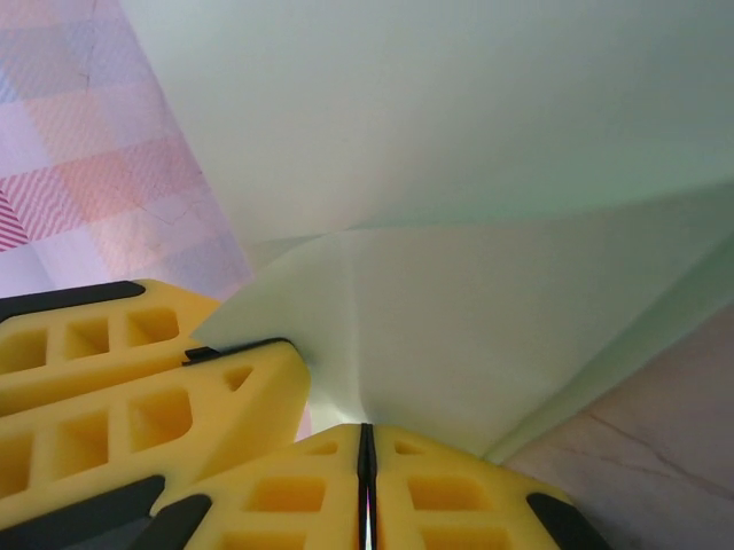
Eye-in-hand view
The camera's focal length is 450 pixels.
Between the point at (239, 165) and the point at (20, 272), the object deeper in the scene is the point at (20, 272).
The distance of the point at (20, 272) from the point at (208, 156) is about 61.7 centimetres.
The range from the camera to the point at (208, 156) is 9.2 centimetres.
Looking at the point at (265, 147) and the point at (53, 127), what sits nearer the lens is the point at (265, 147).
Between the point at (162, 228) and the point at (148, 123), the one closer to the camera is the point at (148, 123).
